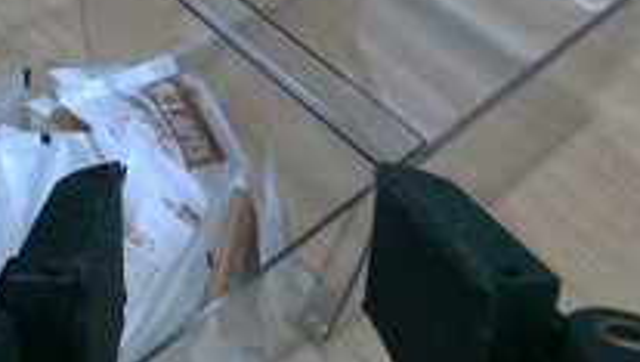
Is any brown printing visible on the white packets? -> Yes, there is.
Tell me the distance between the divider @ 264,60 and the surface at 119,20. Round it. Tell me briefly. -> The straight-line distance between the divider @ 264,60 and the surface at 119,20 is 3in.
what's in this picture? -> A wrist-camera view of two dark gripper jaws over a clear plastic container with white and brown printed packets on the left, on a wood-look surface.
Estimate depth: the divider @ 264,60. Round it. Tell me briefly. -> The divider @ 264,60 appears at a camera distance of 7in.
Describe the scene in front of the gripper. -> Two dark gripper jaws reach in from the bottom of the frame over a clear plastic container with transparent walls. On the left are white packets with brown printing, along with a thin tan stick-like item. Everything sits on a light wood-look surface, and the image is a bit blurry.
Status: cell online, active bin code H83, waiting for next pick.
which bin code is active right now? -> H83
